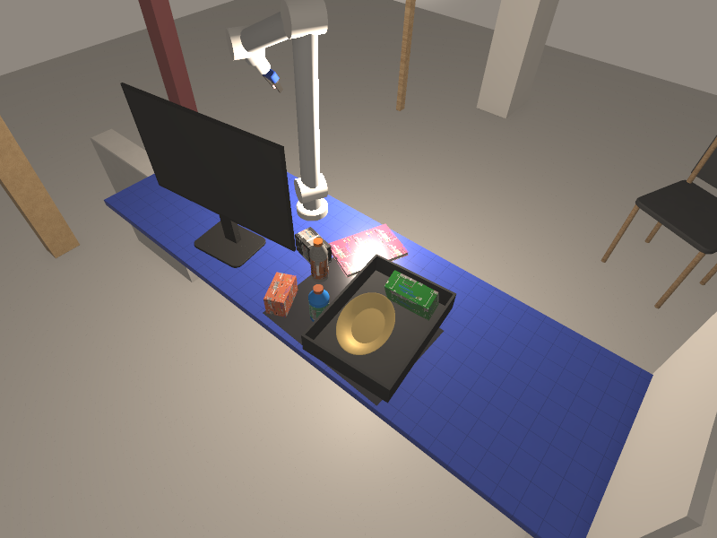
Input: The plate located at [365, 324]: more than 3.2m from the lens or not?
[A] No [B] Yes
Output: [A]
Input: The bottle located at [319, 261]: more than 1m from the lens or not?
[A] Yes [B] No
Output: [A]
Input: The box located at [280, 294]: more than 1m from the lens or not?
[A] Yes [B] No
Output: [A]
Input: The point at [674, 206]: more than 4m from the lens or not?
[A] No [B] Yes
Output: [A]
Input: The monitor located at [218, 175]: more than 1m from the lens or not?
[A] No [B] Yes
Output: [B]
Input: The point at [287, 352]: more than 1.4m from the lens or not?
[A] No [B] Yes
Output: [B]
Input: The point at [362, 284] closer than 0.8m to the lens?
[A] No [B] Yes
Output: [A]
